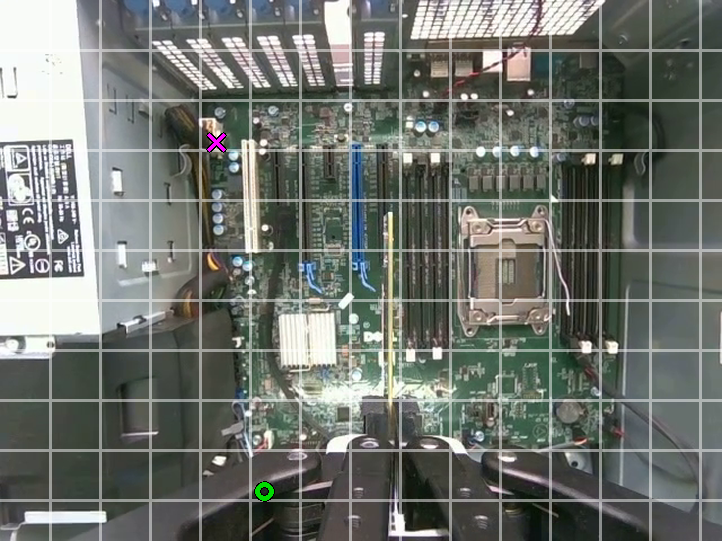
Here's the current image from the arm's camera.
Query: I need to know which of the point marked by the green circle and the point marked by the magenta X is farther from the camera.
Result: That would be the point marked by the magenta X.
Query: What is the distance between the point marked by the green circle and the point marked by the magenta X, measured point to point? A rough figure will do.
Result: That's roughly 29cm.
